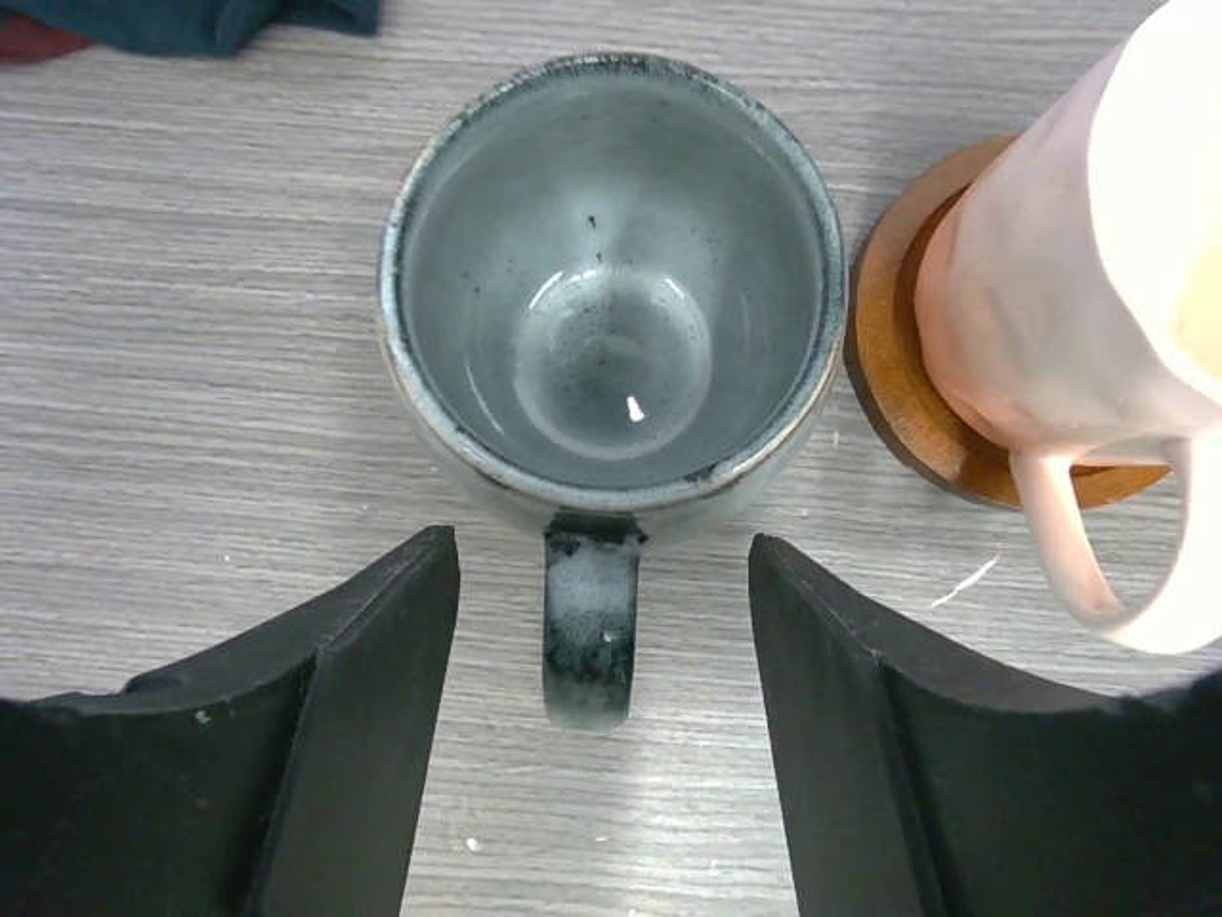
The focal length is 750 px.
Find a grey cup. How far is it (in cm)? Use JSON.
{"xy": [611, 316], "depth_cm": 20.2}
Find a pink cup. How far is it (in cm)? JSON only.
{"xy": [1070, 325], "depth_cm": 13.7}
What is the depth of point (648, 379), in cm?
20.4
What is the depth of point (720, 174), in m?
0.147
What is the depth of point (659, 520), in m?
0.129
